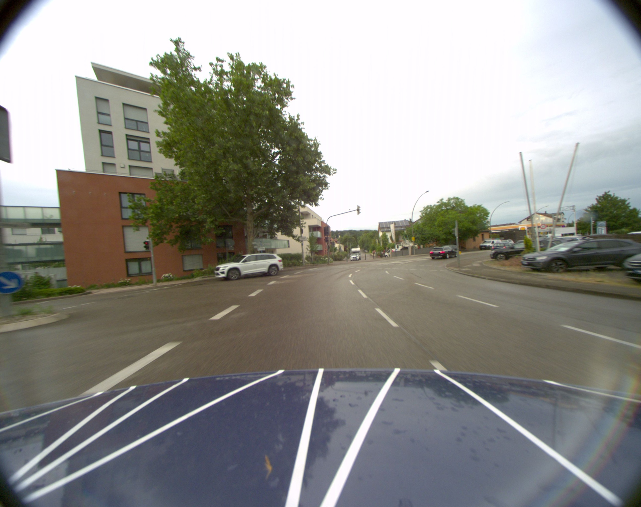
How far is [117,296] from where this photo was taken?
456 inches

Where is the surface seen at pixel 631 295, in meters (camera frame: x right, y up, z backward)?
(8.81, -1.12, -6.40)

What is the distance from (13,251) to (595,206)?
78354 millimetres

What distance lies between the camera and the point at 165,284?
17095 mm

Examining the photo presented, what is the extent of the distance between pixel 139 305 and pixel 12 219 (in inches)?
725

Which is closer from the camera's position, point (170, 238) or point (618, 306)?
point (618, 306)

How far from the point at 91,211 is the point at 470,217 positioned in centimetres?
5039

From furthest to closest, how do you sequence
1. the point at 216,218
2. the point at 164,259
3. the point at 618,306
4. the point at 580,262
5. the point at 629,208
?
1. the point at 629,208
2. the point at 164,259
3. the point at 216,218
4. the point at 580,262
5. the point at 618,306

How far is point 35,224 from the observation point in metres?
17.0

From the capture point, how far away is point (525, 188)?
14113mm

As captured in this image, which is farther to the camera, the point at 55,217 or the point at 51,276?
the point at 55,217

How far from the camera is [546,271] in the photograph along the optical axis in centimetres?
1076

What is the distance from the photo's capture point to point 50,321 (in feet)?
19.8

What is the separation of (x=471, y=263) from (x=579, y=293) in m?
13.5

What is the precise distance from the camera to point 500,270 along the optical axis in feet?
43.8

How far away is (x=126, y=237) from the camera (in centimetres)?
1949

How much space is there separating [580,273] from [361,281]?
10.5 metres

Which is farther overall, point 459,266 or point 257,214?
point 257,214

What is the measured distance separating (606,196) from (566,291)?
57770 millimetres

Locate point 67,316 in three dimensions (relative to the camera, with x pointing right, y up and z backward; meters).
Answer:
(-8.24, -1.94, -7.28)

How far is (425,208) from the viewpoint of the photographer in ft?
148

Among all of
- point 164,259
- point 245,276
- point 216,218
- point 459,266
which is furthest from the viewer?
point 164,259

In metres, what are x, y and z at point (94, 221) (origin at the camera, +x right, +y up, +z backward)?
(-18.44, 2.76, -18.22)
